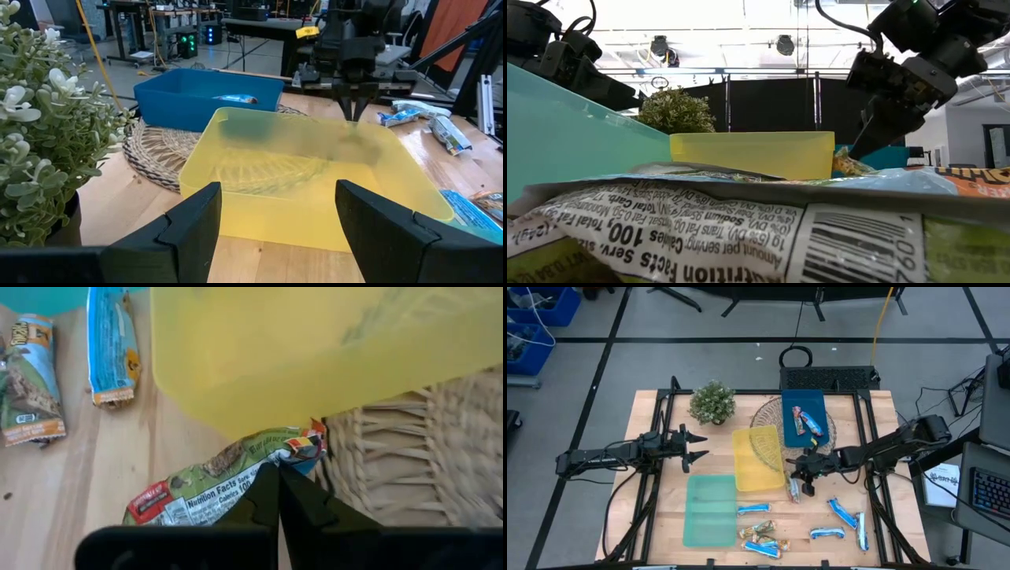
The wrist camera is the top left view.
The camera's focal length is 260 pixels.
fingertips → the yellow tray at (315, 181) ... 0.272 m.
